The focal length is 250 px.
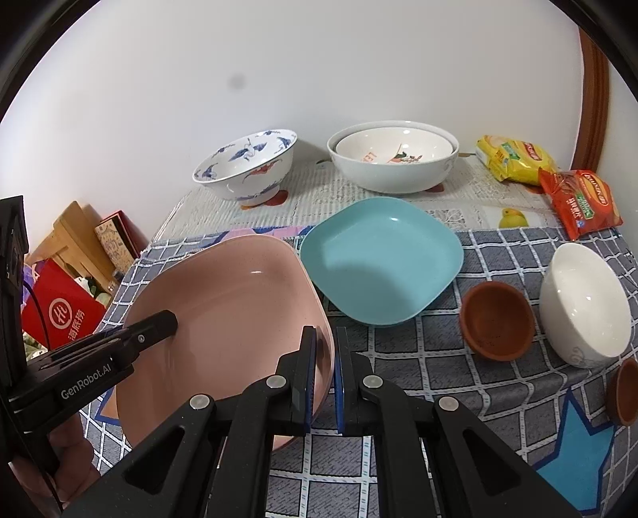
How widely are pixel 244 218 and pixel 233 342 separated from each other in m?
0.26

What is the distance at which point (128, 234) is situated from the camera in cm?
58.0

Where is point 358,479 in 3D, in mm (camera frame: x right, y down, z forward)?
(24, 149, 128)

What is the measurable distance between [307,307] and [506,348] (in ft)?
0.55

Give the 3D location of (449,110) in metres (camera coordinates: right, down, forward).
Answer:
(0.237, -0.304, 0.344)

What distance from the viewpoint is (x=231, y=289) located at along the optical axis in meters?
0.17

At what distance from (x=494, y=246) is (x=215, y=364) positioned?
29.5cm

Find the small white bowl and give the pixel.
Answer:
[586,299]

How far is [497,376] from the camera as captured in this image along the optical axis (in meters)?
0.15

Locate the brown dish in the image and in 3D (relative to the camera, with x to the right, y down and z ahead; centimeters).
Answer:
(497, 319), at (15.3, 4.2, 17.5)

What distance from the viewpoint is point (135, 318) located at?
0.14 metres

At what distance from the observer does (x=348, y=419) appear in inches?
2.51

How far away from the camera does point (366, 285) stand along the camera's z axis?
23.7cm

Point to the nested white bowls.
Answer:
(393,159)

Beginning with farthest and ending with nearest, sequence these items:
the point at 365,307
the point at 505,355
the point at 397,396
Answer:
1. the point at 365,307
2. the point at 505,355
3. the point at 397,396

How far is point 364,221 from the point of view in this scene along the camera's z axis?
0.28 m

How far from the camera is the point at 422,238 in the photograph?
248 mm

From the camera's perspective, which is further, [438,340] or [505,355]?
[438,340]

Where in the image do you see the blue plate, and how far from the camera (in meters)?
(383, 263), 0.249 meters

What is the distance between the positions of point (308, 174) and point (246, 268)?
303 millimetres

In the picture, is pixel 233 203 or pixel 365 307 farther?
pixel 233 203
